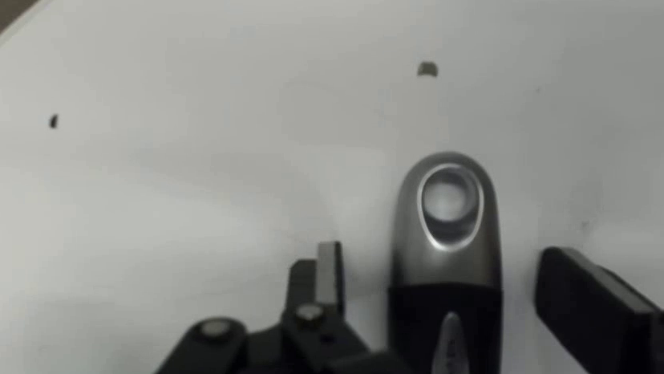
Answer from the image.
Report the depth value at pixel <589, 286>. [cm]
14.1 centimeters from the camera.
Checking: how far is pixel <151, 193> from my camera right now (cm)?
I'd estimate 16.3 centimeters.
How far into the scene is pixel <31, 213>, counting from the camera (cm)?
16.6 centimeters from the camera.
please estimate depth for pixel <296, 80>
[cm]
I'd estimate 15.7 centimeters.
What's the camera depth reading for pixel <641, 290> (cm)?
Somewhere near 15.9 centimeters.
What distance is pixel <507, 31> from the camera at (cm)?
Maybe 15.3 centimeters.
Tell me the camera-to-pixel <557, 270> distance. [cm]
Maybe 15.6 centimeters.
